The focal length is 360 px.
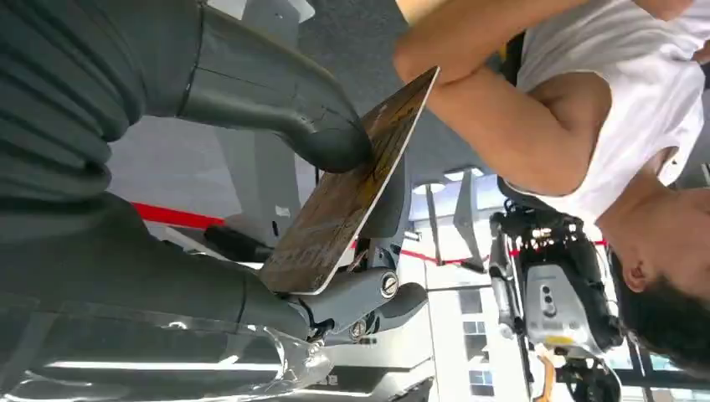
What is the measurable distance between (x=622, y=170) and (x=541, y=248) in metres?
1.163

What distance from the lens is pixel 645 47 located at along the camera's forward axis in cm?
53.0

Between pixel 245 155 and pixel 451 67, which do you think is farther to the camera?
pixel 245 155

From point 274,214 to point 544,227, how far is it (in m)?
1.211

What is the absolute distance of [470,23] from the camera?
459mm

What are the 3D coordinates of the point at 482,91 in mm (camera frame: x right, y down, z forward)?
(177, -156, 502)

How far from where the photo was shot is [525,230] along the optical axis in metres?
1.659

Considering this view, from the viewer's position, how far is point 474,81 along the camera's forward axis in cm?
50.2

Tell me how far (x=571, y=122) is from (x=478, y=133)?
0.455 ft

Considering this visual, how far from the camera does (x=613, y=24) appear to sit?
0.545 meters

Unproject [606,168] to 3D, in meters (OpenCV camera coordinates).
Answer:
(0.378, -0.052, 0.540)

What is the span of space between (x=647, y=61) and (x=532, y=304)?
4.093 ft

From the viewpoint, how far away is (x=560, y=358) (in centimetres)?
149.4

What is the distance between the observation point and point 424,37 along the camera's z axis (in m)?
0.488

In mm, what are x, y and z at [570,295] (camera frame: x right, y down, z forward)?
(864, 369, 1446)

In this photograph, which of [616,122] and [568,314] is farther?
[568,314]

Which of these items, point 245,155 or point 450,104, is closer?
point 450,104

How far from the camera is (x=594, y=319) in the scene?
1391mm

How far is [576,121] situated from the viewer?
1.723ft

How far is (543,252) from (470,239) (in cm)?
161.5

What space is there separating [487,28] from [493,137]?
14.5cm
